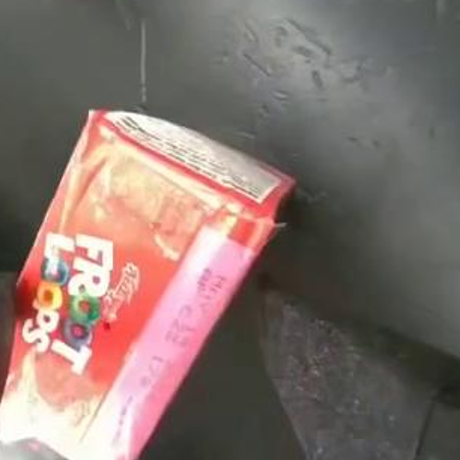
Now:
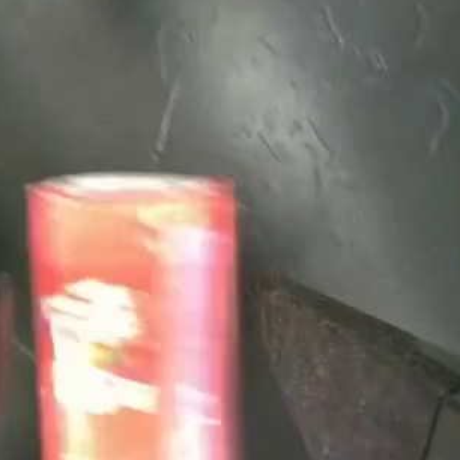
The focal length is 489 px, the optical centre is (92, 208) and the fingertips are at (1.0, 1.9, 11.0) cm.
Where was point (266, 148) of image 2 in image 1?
[254, 65]
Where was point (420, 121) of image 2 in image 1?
out of view
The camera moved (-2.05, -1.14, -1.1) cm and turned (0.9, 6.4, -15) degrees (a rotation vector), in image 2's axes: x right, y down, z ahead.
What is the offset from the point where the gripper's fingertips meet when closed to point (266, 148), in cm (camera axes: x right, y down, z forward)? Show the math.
Same point in image 1: (254, 65)
Lens distortion: small
With the camera's turn undone = (254, 65) rotated by (-0.9, -6.4, 15) degrees = (224, 116)
Disparity in x = 224 - 266 = -42 px
Pixels from centre = 224 - 92 = 132 px
Depth = (focal length * move right - pixels from centre * move ahead) / disparity = (489 * (-2.05) - 132 * (-1.1)) / (-42) = (-1002.45 - (-145.2)) / (-42) = -857.25 / (-42) = 20.4 cm
Right of the camera = (x - centre x) * depth / focal length = (266 - 92) * 20.4 / 489 = 7.3 cm
Down from the camera = (y - centre y) * depth / focal length = (148 - 208) * 20.4 / 489 = -2.5 cm
From the fingertips = (right, down, depth) - fingertips = (7.3, -2.5, 20.4) - (1.0, 1.9, 11.0) = (6.3, -4.4, 9.4) cm
If I closed now, would that point be between the fingertips? no
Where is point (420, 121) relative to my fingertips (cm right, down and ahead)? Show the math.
Same point in image 1: out of view, so can't triangulate
Depth: about 19.6 cm
Right of the camera: about 13.3 cm
Down from the camera: about -3.6 cm
From the fingertips = (right, down, depth) - fingertips = (13.3, -3.6, 19.6) - (1.0, 1.9, 11.0) = (12.3, -5.5, 8.6) cm
If I closed now, would that point be between the fingertips? no
